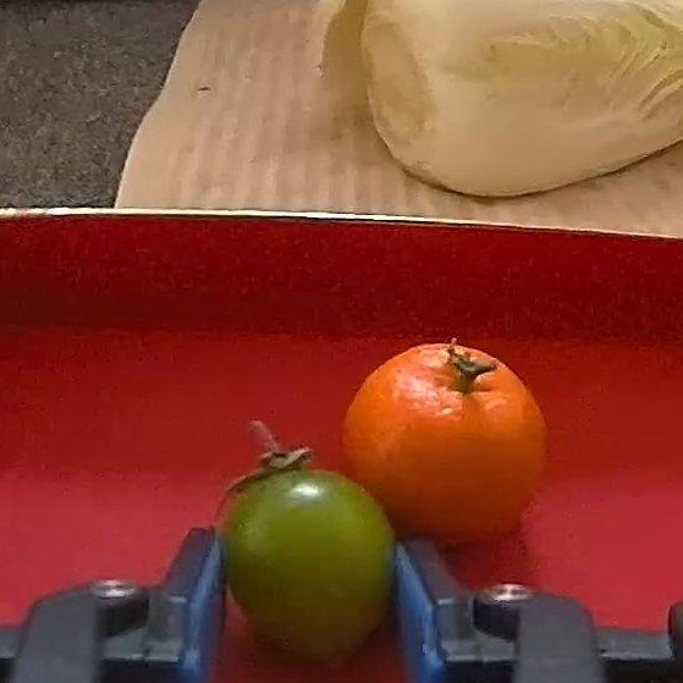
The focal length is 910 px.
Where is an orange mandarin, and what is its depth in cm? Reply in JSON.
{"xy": [442, 439], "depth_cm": 16.2}
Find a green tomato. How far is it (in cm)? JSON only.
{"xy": [309, 578], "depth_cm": 13.9}
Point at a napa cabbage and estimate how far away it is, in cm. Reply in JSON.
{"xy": [545, 69], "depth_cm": 24.4}
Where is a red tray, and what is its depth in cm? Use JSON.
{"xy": [677, 313], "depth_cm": 22.0}
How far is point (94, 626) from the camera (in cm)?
9.5
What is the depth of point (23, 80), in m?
0.332
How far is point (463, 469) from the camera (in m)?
0.161
